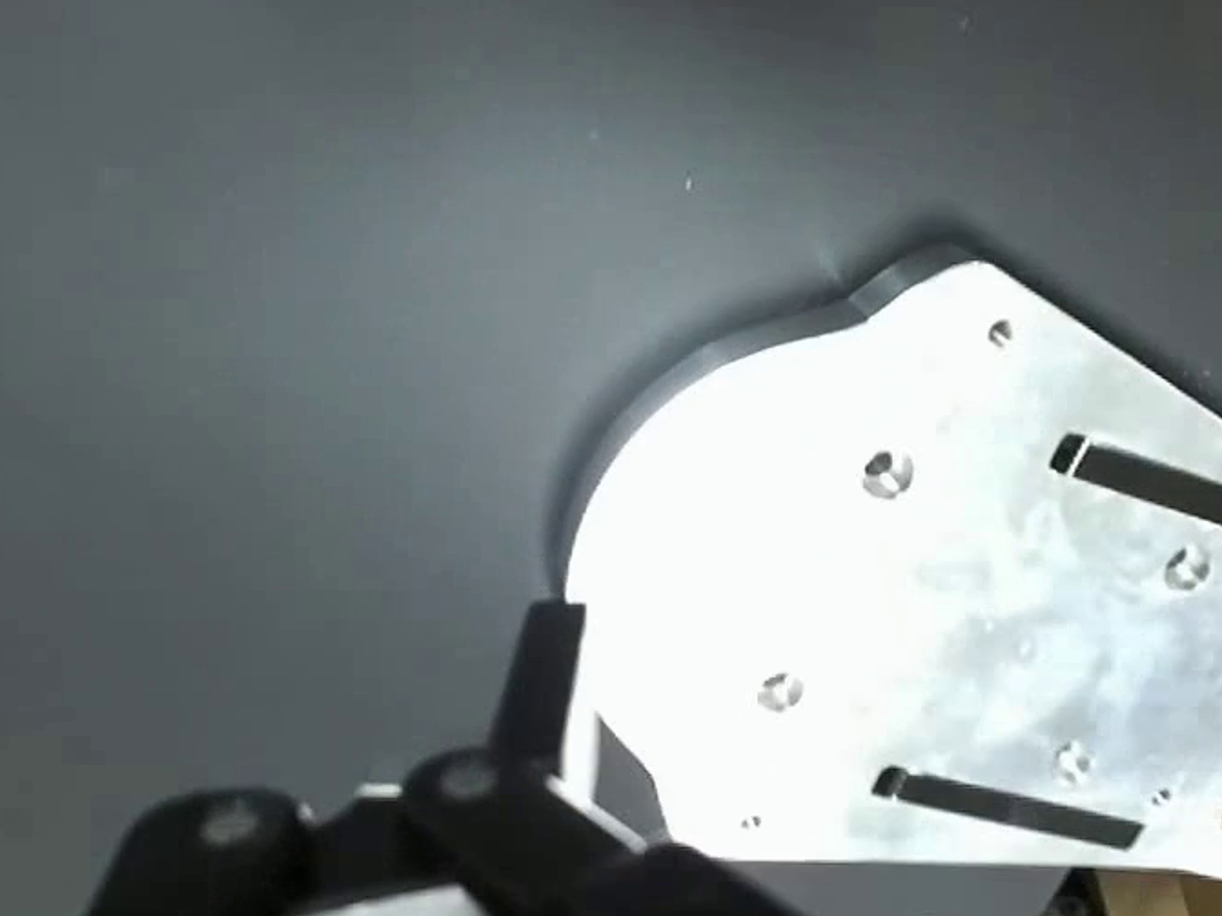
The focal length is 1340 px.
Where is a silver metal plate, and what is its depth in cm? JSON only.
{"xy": [885, 603], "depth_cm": 36.7}
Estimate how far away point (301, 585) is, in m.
0.35
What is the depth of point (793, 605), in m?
0.36
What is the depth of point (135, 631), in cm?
34.7
